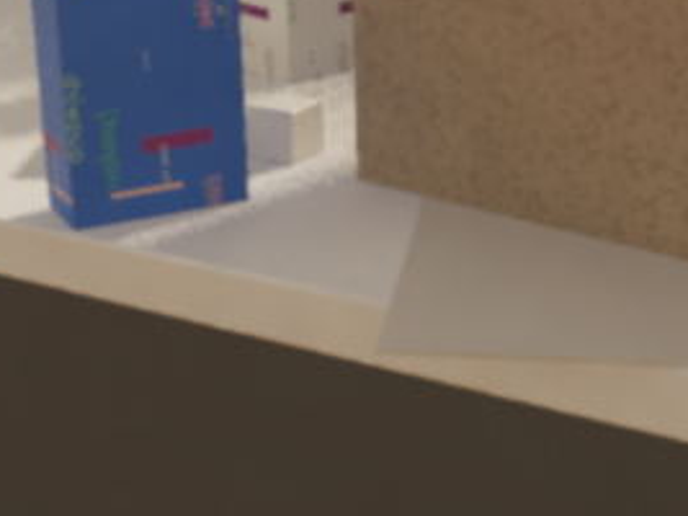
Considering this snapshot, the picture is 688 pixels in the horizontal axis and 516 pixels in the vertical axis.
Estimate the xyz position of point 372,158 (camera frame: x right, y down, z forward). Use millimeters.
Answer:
(12, -45, 790)

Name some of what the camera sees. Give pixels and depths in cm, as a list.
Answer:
- block (284, 127): 82.7 cm
- box (135, 19): 73.2 cm

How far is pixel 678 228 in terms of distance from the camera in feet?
2.264

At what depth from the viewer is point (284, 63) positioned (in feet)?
3.190

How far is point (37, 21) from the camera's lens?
2.444 ft

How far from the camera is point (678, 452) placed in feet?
4.926

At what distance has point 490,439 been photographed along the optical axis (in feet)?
5.264

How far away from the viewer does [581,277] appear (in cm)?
67.8

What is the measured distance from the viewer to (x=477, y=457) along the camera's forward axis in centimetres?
161.9

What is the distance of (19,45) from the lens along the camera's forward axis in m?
1.097
